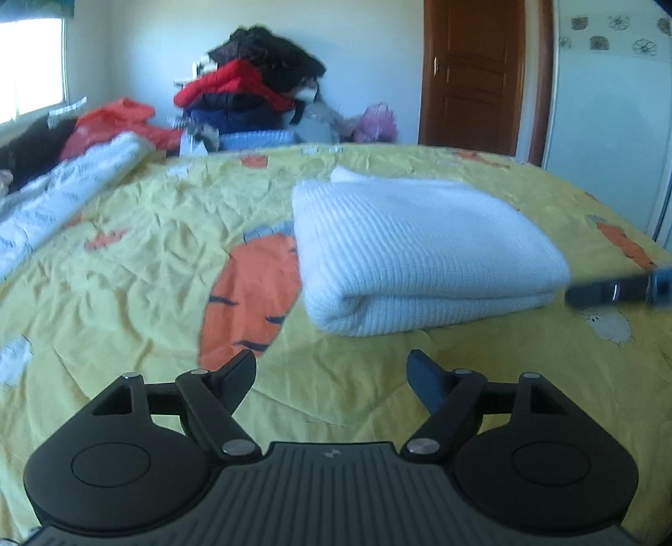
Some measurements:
**How far into the scene is the point at (577, 130), counting from the camera? No need to be exact.**
0.92 metres

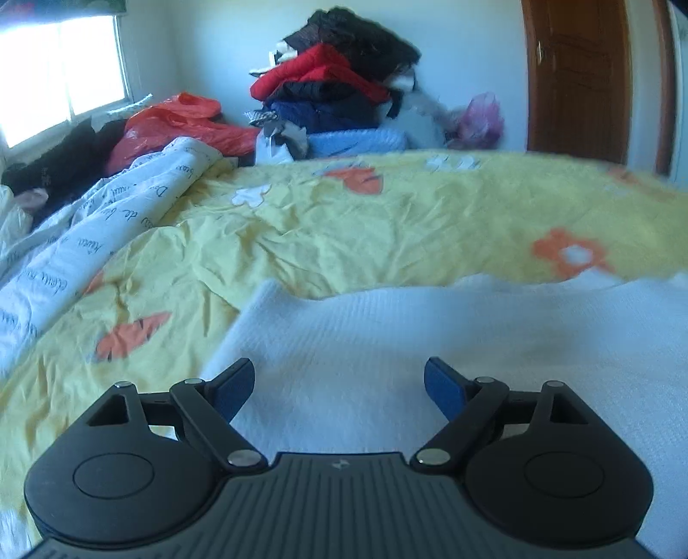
**How far into the scene is the point at (166, 68), counting from the camera? No need to be exact.**
1.86 metres

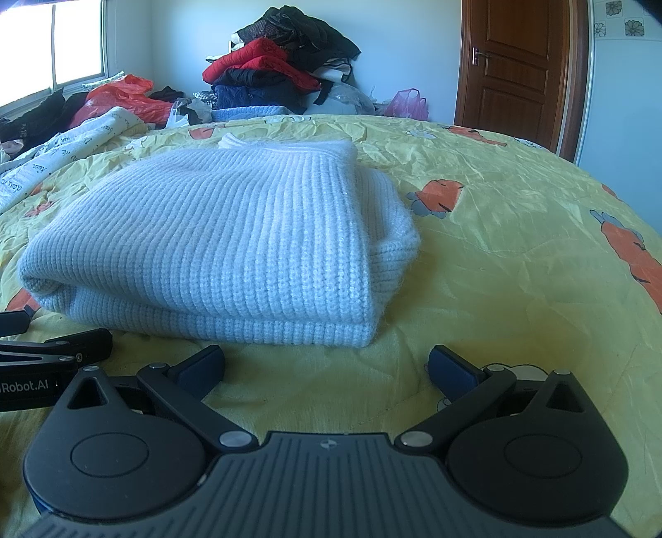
**How far into the scene is the point at (403, 164), counting from the camera? No need to be exact.**
0.36 metres

